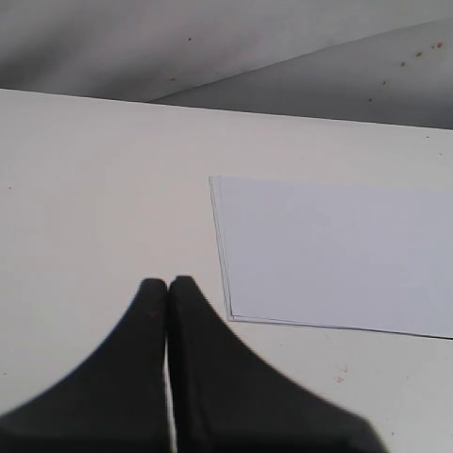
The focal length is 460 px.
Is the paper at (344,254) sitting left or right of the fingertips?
right
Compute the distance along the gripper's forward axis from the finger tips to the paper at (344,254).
11.1 inches
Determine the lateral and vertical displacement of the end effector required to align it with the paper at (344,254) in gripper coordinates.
right by 6.4 inches and down by 4.6 inches
